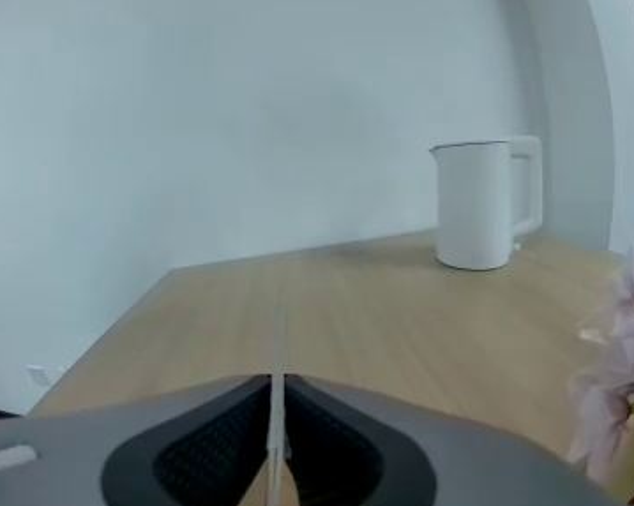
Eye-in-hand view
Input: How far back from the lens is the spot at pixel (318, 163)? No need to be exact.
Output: The depth is 26 in.
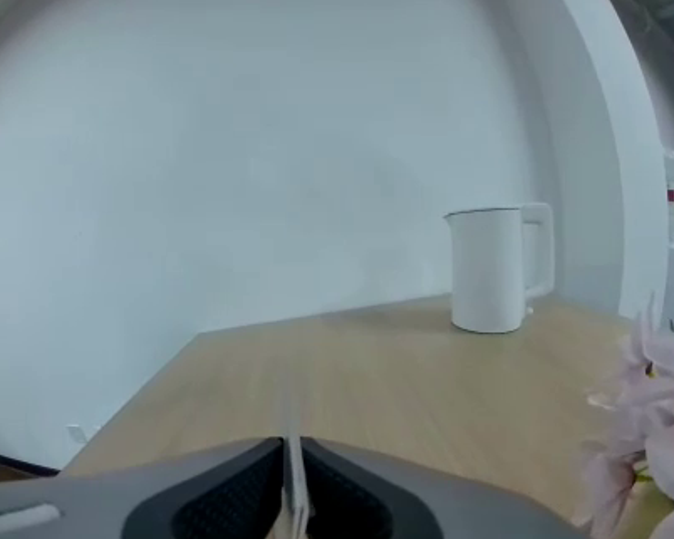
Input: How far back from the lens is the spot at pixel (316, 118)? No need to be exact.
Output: The depth is 25 in.
